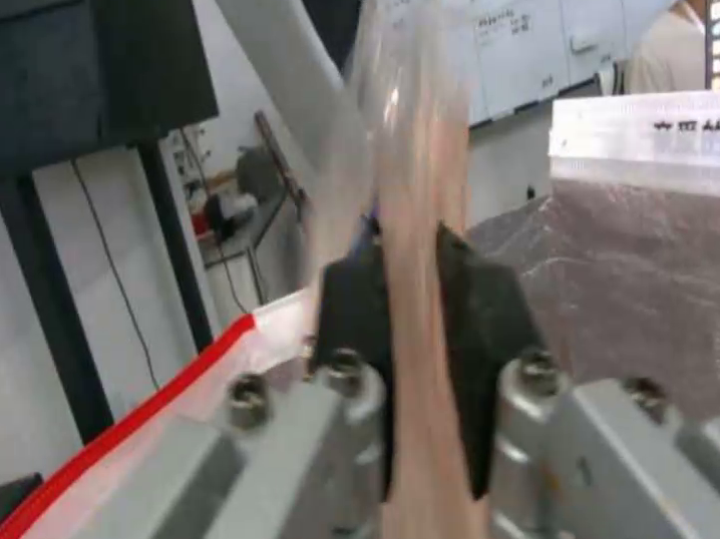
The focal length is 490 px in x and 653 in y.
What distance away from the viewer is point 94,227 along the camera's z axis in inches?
40.52

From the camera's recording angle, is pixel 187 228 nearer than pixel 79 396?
No

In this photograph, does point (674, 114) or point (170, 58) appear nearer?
point (674, 114)

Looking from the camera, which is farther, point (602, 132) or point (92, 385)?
point (92, 385)

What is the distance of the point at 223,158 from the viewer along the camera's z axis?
8.861ft

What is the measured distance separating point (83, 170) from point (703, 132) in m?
1.113

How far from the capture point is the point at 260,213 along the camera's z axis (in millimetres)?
2134

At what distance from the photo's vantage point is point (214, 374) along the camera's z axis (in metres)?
0.247

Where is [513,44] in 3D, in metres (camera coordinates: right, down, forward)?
(0.834, -0.917, 2.609)

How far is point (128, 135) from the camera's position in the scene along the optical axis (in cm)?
95.6

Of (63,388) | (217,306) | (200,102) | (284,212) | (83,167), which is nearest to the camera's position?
(63,388)

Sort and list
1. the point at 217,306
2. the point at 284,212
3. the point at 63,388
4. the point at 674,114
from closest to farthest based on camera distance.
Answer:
the point at 674,114
the point at 63,388
the point at 217,306
the point at 284,212

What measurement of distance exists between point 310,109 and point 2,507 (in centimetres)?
124.1

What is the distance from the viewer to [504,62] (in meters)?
2.627

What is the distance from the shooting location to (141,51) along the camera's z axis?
1.065 meters

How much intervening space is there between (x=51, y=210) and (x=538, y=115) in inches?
102.18

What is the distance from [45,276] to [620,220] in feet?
2.653

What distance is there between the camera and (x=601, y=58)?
2634 millimetres

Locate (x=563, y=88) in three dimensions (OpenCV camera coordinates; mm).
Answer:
(1121, -751, 2654)

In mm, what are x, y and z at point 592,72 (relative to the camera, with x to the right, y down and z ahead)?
(1281, -817, 2644)

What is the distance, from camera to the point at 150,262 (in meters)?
1.233

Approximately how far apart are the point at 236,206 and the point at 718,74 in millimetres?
1637

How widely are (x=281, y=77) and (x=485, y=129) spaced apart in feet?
5.101
